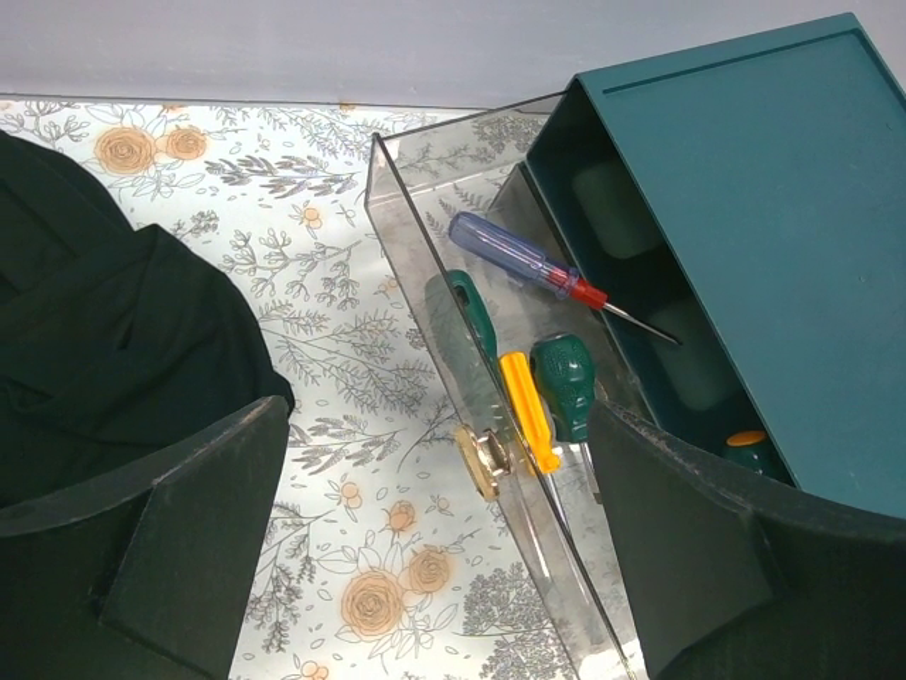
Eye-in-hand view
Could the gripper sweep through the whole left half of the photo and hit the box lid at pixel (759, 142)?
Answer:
no
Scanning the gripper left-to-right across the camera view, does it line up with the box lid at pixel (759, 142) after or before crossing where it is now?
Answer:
after
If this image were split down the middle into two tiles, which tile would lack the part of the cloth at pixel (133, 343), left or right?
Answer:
right
